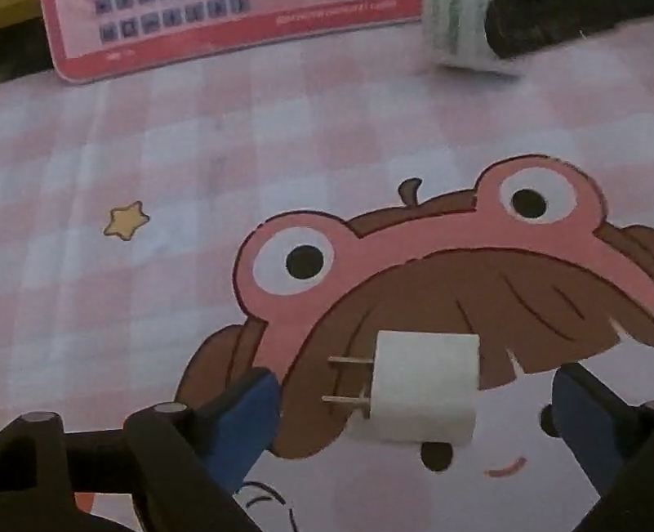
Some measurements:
Prompt: What is the direct line distance between point (18, 229) and the white charger plug at (422, 385)?
Response: Approx. 192 mm.

Prompt: I want to know how far the white charger plug at (422, 385) is from the camera.
Response: Approx. 157 mm.

Prompt: I need to know if the pink checked cartoon mat at (8, 190) is closer than 200 mm to the camera. Yes or no?
Response: No.

Prompt: What's the z-distance of point (273, 522) from the camera?
Response: Approx. 163 mm.

Prompt: Based on this photo, what's the distance between point (308, 415) and the pink checked cartoon mat at (8, 190)?
Response: Approx. 187 mm.

